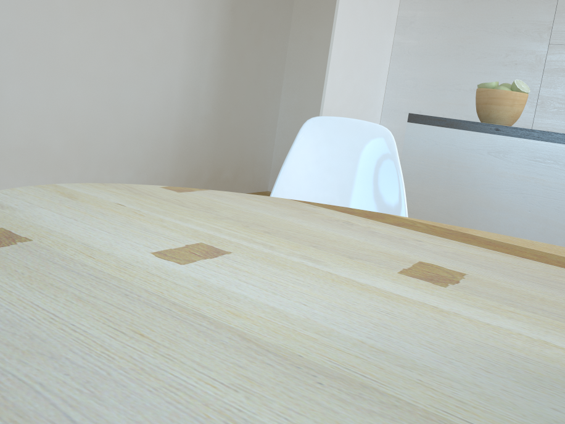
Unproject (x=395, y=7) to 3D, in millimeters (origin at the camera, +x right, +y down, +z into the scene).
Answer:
(863, -1555, 4087)

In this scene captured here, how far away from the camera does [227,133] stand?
490 cm

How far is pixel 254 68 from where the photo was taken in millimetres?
5014

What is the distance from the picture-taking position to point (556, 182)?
6.78ft

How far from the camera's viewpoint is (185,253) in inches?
25.3

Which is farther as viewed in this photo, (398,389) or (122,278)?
(122,278)

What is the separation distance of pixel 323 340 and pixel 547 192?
1.90m

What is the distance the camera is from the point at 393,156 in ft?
5.04

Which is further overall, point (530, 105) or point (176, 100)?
point (176, 100)

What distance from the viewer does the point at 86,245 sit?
0.62m

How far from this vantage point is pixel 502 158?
2159mm

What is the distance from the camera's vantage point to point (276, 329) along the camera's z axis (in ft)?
1.54

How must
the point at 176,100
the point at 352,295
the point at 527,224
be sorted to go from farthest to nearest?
the point at 176,100 > the point at 527,224 > the point at 352,295

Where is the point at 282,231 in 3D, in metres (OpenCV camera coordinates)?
(0.00, 0.03, 0.82)

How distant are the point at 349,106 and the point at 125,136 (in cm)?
162

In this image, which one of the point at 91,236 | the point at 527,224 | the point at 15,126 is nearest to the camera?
the point at 91,236

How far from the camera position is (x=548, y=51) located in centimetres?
363

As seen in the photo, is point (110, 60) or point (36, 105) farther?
point (110, 60)

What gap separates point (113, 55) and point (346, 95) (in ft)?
5.34

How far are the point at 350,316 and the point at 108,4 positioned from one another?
11.7 feet

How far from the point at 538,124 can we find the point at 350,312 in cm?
365

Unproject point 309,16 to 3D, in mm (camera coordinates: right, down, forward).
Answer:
(263, -1909, 5230)

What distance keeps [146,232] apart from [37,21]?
9.81 feet
